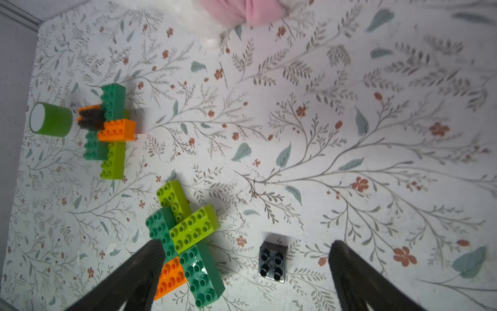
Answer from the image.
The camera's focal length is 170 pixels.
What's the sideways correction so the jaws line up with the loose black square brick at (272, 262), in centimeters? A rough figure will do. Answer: My estimate is 3 centimeters to the right.
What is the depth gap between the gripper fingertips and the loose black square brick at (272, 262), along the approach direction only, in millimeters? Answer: Still 69 millimeters.
